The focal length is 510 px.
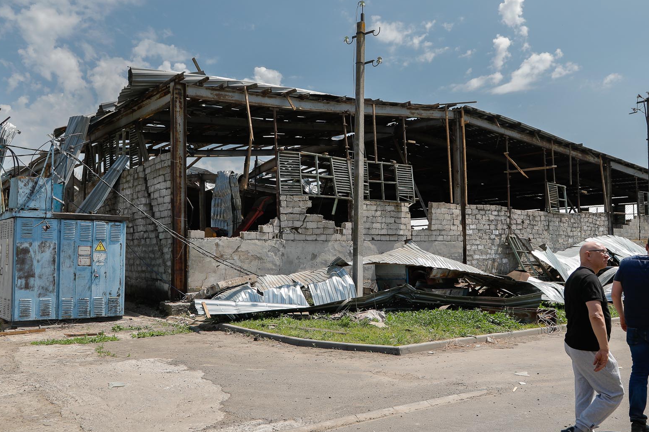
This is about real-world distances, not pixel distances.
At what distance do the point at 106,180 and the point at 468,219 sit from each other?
11.7 m

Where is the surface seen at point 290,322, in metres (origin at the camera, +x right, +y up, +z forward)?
(-0.68, -2.19, 10.44)

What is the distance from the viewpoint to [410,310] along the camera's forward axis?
1183 centimetres

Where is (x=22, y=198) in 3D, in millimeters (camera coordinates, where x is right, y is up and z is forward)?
(-6064, 340, 10585)

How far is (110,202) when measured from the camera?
1725cm

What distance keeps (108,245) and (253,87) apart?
5624mm

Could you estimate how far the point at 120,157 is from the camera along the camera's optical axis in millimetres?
15668

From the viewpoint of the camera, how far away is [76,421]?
4.77 meters

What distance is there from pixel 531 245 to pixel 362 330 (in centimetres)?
1199

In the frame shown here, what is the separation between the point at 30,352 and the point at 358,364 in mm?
5138

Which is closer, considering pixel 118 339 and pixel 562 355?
pixel 562 355

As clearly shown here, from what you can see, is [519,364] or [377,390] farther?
[519,364]

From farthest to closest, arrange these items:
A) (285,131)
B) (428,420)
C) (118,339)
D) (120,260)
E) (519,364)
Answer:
1. (285,131)
2. (120,260)
3. (118,339)
4. (519,364)
5. (428,420)

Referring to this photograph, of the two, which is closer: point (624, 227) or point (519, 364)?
point (519, 364)

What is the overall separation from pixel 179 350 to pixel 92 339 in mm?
2071

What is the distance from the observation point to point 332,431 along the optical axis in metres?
4.53

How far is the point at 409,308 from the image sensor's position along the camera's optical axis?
39.5 ft

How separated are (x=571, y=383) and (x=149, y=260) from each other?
11620 millimetres

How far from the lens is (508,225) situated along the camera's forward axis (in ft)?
61.5

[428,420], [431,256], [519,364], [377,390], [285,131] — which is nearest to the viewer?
[428,420]

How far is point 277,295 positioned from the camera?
1126cm

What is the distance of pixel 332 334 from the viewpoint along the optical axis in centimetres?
923

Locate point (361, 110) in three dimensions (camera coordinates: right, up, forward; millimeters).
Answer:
(873, 2460, 12041)
